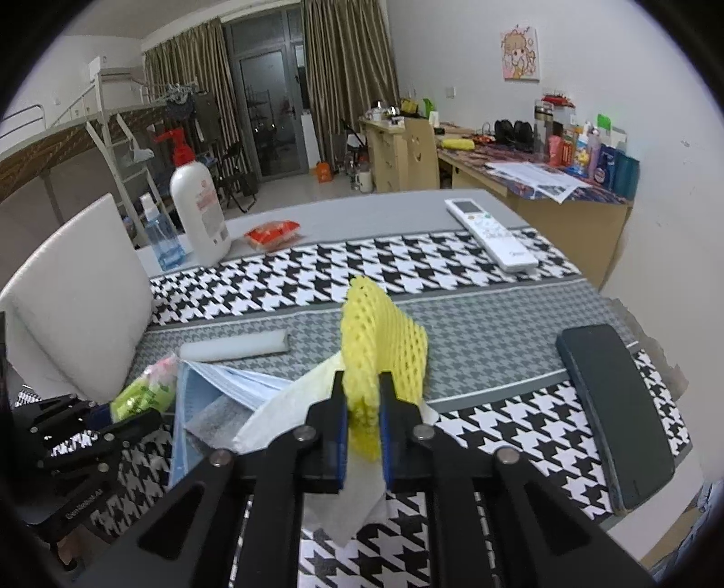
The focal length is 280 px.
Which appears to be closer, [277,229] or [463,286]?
[463,286]

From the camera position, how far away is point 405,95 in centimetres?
254.4

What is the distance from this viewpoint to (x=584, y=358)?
0.165 m

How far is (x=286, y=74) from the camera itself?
8.431ft

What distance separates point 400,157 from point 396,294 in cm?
158.8

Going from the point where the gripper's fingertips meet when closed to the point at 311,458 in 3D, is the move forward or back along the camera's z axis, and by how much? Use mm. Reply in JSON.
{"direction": "back", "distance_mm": 59}

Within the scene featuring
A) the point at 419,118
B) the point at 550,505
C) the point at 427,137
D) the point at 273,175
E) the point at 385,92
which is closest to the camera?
the point at 550,505

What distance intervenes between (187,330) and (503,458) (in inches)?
11.66

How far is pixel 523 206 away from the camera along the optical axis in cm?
50.3

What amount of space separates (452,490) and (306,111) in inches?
157.08

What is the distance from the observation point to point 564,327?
208 millimetres

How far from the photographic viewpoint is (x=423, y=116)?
2211 mm

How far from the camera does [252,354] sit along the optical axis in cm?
21.9

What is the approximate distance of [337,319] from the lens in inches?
9.67

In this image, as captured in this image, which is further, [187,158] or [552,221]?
[552,221]

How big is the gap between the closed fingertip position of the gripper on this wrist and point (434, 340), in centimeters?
10.4

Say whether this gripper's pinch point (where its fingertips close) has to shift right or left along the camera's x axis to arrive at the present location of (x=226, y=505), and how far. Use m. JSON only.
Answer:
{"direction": "left", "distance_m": 0.035}

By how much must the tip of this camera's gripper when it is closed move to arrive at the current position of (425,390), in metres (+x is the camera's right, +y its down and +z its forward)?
(0.043, 0.021, 0.055)

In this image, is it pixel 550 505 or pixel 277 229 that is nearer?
pixel 550 505

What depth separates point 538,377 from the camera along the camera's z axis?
176 millimetres

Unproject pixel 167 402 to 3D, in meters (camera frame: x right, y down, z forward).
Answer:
(-0.145, 0.070, 0.160)

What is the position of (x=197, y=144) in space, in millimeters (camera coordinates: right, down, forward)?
(-2218, -2197, 2766)

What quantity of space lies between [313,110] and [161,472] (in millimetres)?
3799

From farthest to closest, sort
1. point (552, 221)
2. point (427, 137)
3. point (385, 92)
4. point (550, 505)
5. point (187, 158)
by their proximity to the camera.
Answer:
point (385, 92)
point (427, 137)
point (552, 221)
point (187, 158)
point (550, 505)

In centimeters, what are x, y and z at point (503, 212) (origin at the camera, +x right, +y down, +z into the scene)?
(23.0, -15.7, 39.3)

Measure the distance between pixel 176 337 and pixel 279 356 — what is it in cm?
13.4
